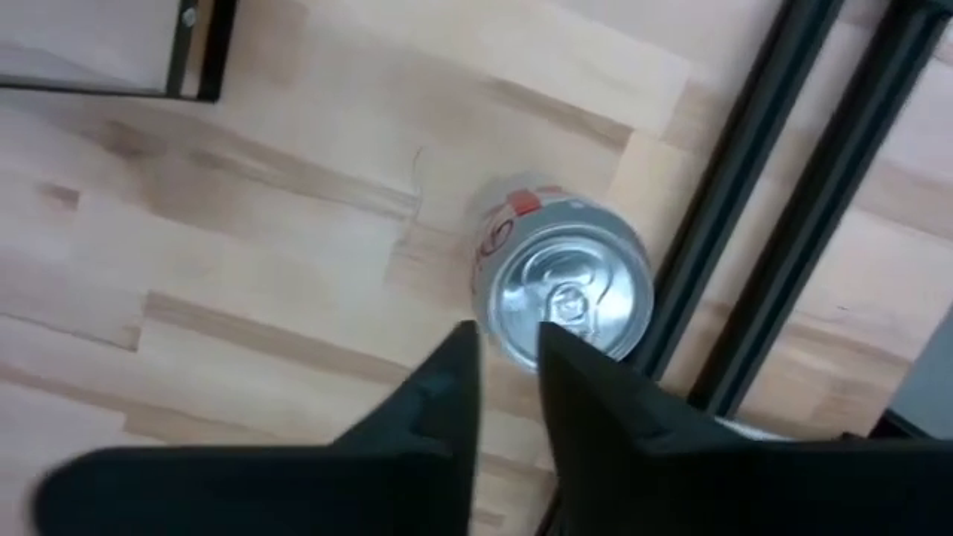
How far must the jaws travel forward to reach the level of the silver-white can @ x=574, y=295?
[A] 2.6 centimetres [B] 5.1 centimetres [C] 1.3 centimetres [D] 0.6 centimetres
B
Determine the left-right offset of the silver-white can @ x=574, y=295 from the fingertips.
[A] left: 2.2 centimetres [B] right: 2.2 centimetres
B
